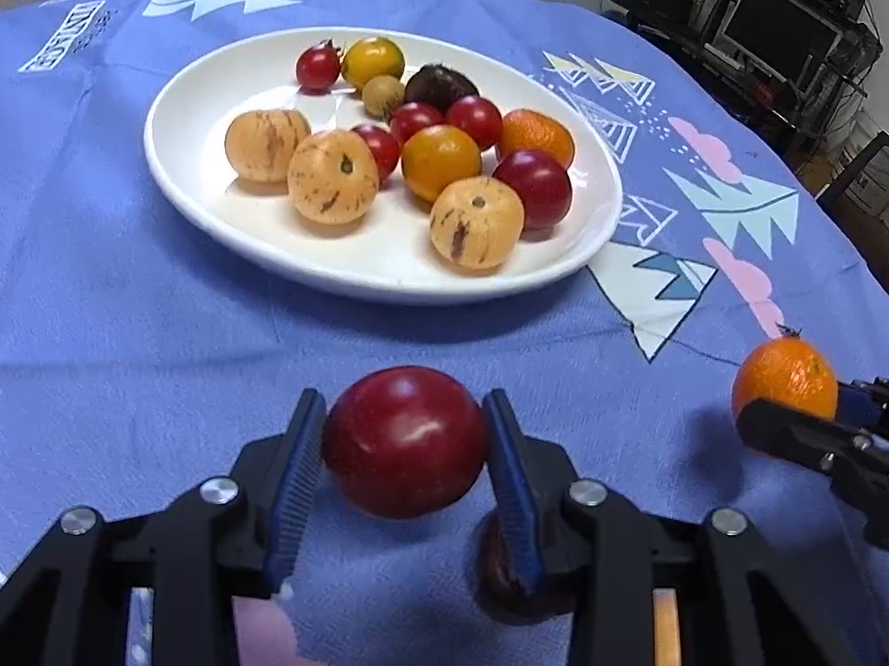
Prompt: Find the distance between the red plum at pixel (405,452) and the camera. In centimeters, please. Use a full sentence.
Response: The red plum at pixel (405,452) appears at a camera distance of 10.0 centimeters.

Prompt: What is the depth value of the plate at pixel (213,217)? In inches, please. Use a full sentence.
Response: From the lens, the plate at pixel (213,217) is about 6.6 inches away.

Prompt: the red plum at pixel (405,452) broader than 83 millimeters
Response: no

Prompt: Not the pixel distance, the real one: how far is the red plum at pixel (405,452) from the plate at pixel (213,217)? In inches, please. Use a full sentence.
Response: The distance separating the red plum at pixel (405,452) and the plate at pixel (213,217) is roughly 4.4 inches.

